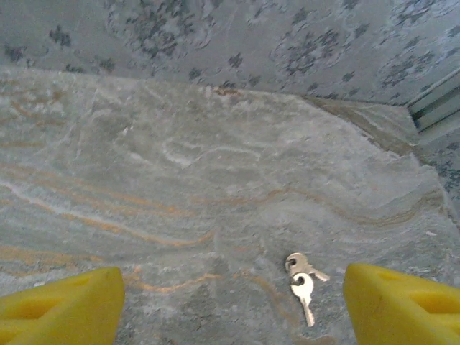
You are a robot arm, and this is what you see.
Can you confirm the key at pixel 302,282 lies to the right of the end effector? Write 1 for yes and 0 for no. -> 1
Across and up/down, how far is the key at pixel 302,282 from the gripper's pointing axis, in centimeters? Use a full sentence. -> It's 4.4 centimeters right and 6.4 centimeters down in the gripper's frame.
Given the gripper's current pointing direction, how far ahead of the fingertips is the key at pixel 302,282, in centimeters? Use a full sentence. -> Along the tool axis, the key at pixel 302,282 sits beyond the tool tip by 5.9 centimeters.
